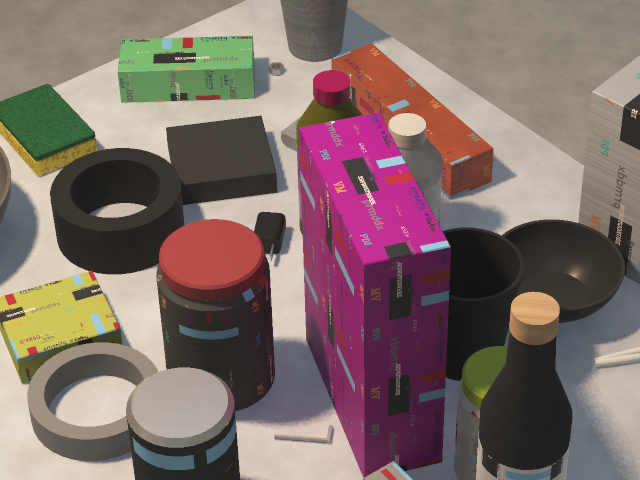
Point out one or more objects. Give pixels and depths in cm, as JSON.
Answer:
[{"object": "plug", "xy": [271, 231], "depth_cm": 145.3}]

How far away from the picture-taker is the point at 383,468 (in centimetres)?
119.1

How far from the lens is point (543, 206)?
1501 mm

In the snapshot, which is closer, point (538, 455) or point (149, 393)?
point (538, 455)

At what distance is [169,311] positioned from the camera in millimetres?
1265

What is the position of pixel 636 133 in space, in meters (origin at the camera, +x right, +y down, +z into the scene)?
(0.244, -0.082, 1.338)

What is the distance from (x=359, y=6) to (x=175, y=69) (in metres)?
1.437

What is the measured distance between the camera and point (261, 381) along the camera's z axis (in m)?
1.316

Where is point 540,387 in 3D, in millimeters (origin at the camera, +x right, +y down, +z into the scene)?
(139, 93, 1096)

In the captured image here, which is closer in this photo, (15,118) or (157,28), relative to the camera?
(15,118)

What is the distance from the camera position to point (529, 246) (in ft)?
4.694

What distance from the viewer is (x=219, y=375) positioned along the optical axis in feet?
4.231

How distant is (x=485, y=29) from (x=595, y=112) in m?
1.607

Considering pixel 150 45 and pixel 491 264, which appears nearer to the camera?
pixel 491 264

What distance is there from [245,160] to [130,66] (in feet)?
0.550

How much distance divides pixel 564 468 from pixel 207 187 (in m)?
0.481

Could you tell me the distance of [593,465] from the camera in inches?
50.34

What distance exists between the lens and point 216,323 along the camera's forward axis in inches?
49.38
